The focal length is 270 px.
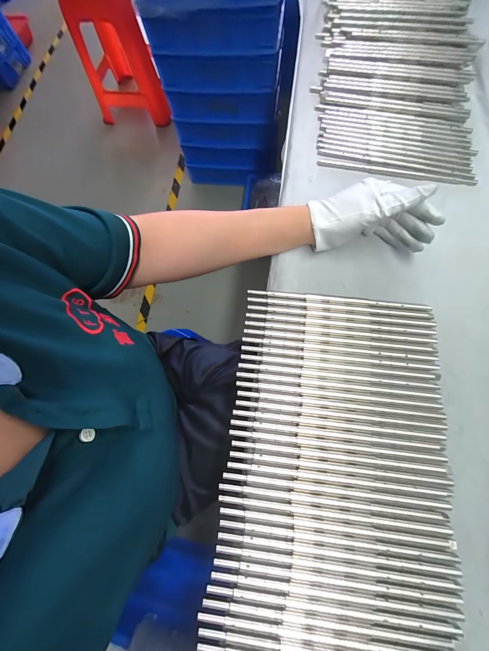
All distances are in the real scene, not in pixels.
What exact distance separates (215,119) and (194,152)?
0.19 metres

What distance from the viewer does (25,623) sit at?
0.14m

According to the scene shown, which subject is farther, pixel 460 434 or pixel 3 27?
pixel 3 27

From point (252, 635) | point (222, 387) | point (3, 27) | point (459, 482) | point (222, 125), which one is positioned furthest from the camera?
point (3, 27)

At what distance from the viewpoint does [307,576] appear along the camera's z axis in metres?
0.24

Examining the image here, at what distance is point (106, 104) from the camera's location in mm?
1389

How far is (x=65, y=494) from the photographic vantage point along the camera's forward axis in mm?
173

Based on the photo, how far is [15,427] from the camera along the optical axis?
0.529 ft

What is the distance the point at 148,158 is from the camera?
1.64 metres

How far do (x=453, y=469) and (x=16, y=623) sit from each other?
34.1 cm

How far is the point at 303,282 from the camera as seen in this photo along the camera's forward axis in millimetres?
327

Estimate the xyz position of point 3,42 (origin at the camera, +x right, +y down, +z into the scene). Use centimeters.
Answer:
(-137.0, -160.9, 152.9)

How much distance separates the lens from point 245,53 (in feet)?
2.72

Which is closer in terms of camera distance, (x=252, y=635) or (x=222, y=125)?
(x=252, y=635)

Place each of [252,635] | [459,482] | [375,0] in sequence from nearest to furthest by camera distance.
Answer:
[252,635]
[459,482]
[375,0]

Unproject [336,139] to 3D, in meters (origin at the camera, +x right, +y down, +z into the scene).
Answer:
(0.137, -0.277, 0.400)

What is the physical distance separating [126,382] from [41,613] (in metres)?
0.14

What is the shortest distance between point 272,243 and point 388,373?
196 millimetres

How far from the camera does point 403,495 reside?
0.25 metres

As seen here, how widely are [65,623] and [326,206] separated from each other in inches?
15.08

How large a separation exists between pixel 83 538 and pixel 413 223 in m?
0.41

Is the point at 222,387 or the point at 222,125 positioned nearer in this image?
the point at 222,387

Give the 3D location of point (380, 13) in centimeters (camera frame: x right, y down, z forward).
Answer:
(22.6, -51.8, 44.7)
